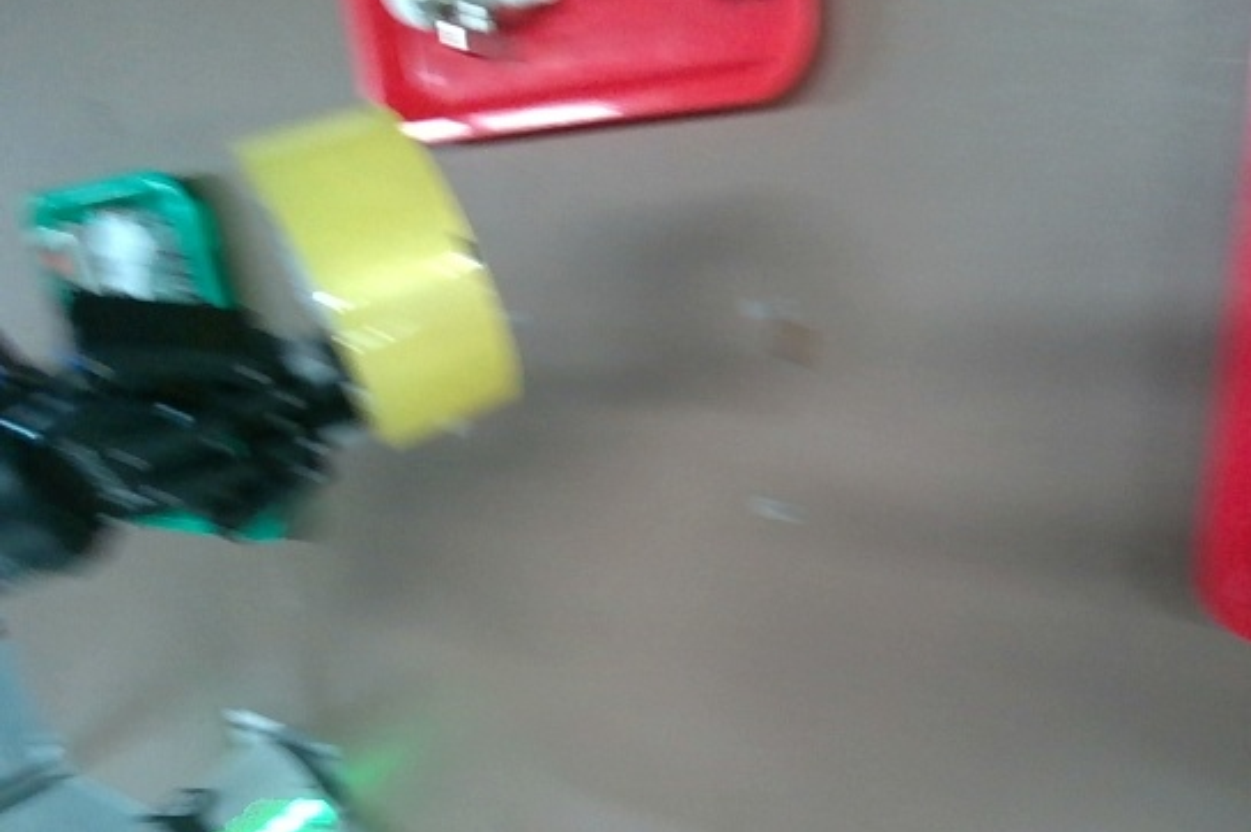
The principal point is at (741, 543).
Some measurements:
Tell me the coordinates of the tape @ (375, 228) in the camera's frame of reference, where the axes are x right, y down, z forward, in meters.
(-0.123, -0.106, 0.297)
